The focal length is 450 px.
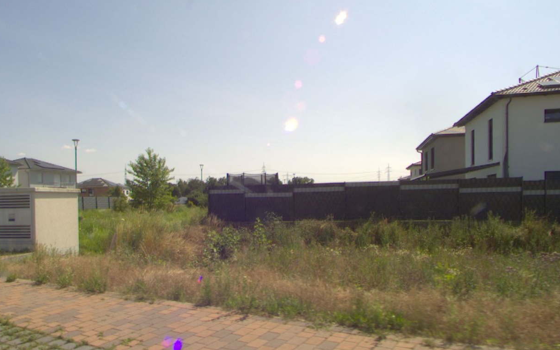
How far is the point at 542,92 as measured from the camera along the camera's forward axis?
23891 mm

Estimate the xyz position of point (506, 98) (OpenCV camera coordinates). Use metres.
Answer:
(11.25, -3.62, 24.42)

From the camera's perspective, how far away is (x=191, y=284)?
679cm

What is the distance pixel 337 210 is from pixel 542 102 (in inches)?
457

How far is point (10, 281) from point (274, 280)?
15.3 feet

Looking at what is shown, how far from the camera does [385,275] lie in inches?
483

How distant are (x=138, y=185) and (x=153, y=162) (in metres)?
1.88

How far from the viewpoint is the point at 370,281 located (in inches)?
489

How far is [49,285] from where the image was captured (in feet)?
23.1

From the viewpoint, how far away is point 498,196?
2123cm

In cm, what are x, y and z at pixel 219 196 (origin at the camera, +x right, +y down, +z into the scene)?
(-322, 108, 2360)

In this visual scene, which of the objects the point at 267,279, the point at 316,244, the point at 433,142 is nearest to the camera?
the point at 267,279

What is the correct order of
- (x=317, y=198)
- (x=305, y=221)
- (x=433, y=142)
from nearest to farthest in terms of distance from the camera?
(x=305, y=221) < (x=317, y=198) < (x=433, y=142)

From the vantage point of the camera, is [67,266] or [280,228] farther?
[280,228]

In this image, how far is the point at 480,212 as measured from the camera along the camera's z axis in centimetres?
2133

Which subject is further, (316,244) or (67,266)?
(316,244)

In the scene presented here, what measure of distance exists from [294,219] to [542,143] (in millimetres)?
12923

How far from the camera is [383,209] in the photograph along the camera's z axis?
22.1 meters

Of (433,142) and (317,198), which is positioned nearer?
(317,198)

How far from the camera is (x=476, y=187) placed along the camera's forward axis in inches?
842

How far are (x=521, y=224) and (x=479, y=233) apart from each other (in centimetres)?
255

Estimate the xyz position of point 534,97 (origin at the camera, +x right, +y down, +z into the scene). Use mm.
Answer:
(12619, -3665, 24529)

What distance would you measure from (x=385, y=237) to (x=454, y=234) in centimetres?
264
